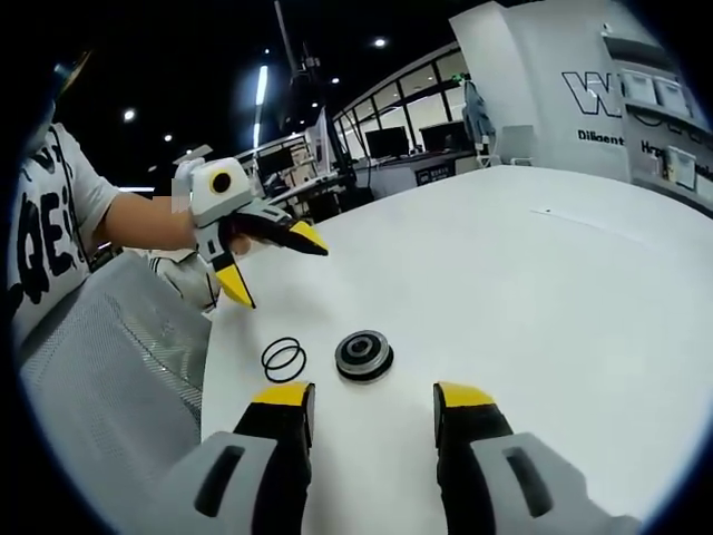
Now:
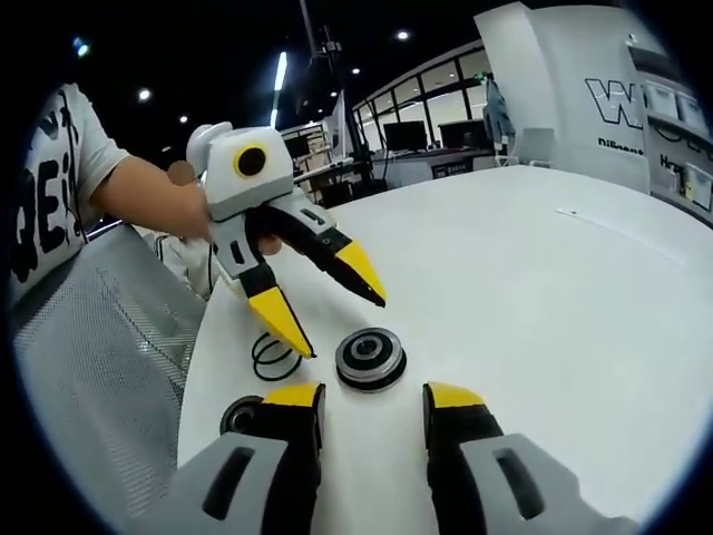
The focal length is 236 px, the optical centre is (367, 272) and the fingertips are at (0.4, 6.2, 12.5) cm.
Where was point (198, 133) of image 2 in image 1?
[182, 166]
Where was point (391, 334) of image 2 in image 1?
[379, 335]
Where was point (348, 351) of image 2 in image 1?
[345, 350]
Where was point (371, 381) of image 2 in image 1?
[365, 373]
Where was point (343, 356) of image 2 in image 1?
[341, 354]
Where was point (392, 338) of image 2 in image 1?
[380, 337]
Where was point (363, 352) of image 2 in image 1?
[357, 350]
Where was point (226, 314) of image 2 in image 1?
[234, 324]
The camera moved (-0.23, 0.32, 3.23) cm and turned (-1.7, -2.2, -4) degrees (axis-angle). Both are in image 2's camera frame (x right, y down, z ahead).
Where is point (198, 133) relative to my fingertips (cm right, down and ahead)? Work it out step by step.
Match in image 1: (182, 166)
Lens distortion: too large to triangulate
Depth by eye ≈ 13.1 cm
Right of the camera ≈ -14.0 cm
Down from the camera ≈ -11.6 cm
From the fingertips = (right, down, depth) - fingertips = (-14.0, -11.6, 13.1) - (0.4, 6.2, 12.5) = (-14.4, -17.8, 0.6) cm
Between the fingers? no
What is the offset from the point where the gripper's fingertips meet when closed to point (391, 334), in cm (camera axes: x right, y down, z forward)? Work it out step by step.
Match in image 1: (379, 335)
Lens distortion: small
Without the rotation = (379, 335) rotated by (1.7, 2.2, 4) degrees = (384, 329)
Shift in x = 384 - 391 = -7 px, too small to triangulate
Depth by eye ≈ 14.6 cm
Right of the camera ≈ 1.5 cm
Down from the camera ≈ 4.0 cm
From the fingertips = (right, down, depth) - fingertips = (1.5, 4.0, 14.6) - (0.4, 6.2, 12.5) = (1.1, -2.2, 2.1) cm
Between the fingers? no
